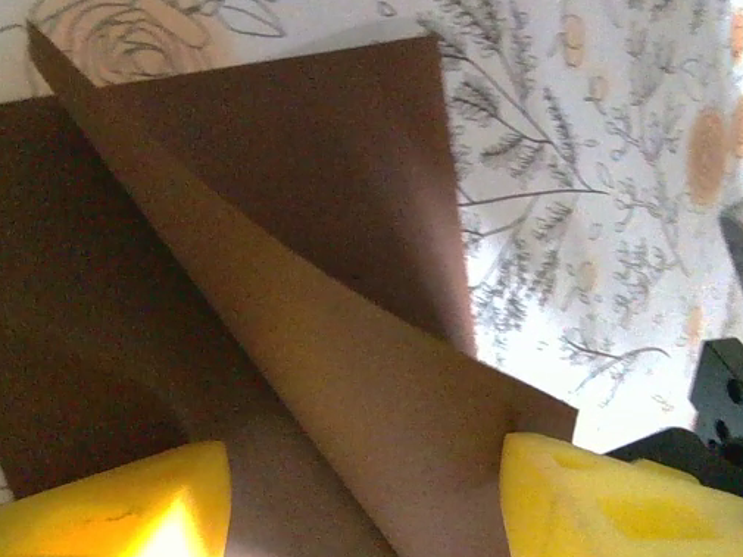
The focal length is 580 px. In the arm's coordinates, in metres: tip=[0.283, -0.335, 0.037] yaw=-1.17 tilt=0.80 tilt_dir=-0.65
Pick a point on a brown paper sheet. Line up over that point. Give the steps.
Brown paper sheet: at (411, 421)
Spot straight below the gripper: (320, 443)
Gap right in the image ≈ 0.017 m
Gap up in the image ≈ 0.002 m
Image right, in the arm's axes = (cos(yaw), sin(yaw)) = (cos(-1.17), sin(-1.17)) = (0.390, -0.921)
Image up, in the arm's axes = (-sin(yaw), cos(yaw)) = (0.921, 0.390)
Move = gap right × image right + gap up × image up = 0.017 × (0.390, -0.921) + 0.002 × (0.921, 0.390) = (0.008, -0.015) m
New position = tip + move = (0.283, -0.335) + (0.008, -0.015) = (0.291, -0.350) m
Distance to move = √(0.008² + (-0.015)²) = 0.017 m
Already lined up (within 0.02 m)? 0.017 < 0.02, so yes
